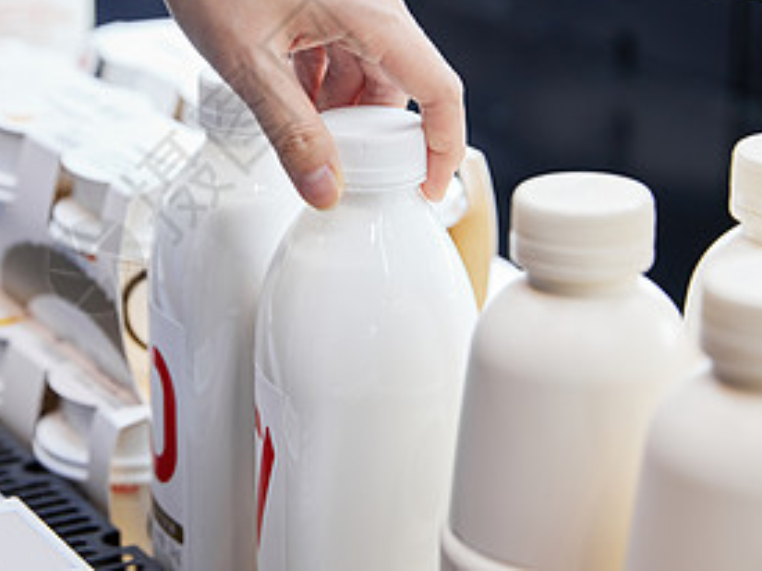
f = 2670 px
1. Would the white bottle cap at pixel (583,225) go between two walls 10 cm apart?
yes
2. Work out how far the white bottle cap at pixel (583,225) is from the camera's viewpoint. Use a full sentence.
Along the camera's viewing axis, the white bottle cap at pixel (583,225) is 78.6 cm out.
